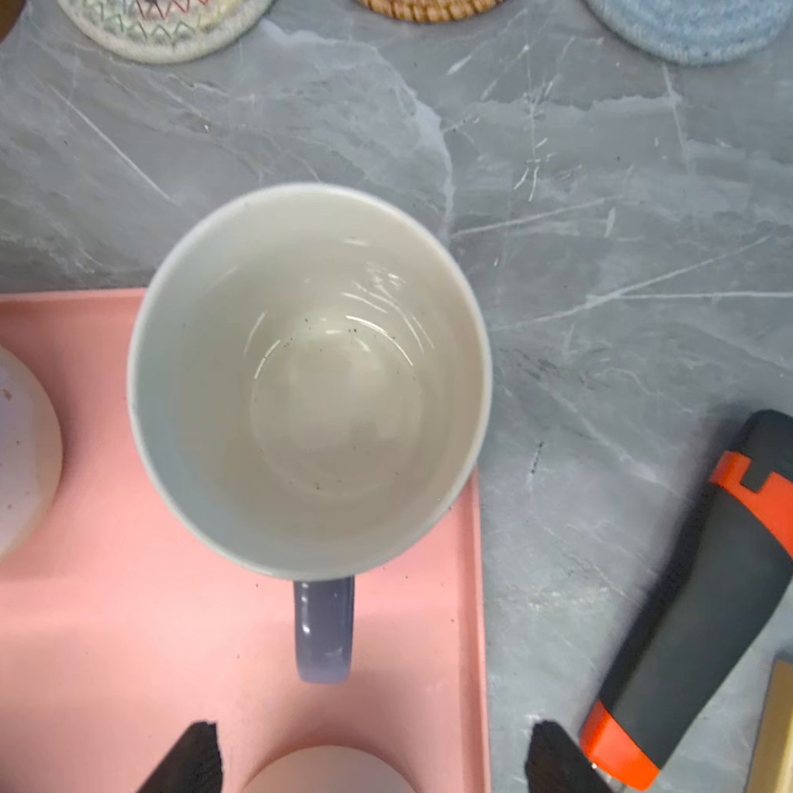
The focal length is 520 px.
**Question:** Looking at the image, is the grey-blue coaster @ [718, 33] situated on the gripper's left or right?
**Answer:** right

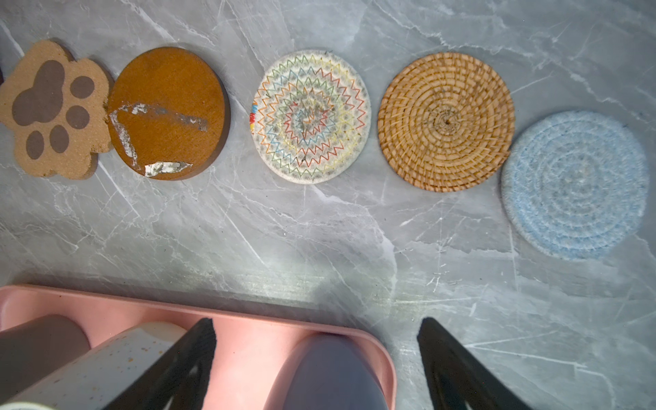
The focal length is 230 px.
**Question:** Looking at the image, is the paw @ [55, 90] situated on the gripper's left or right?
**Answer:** left

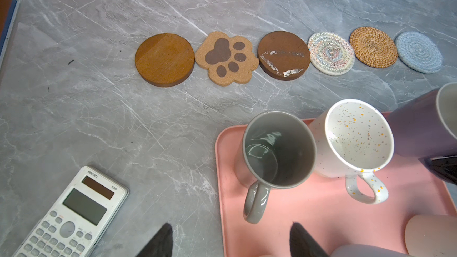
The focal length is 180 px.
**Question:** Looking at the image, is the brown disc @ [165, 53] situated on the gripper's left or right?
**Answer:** left

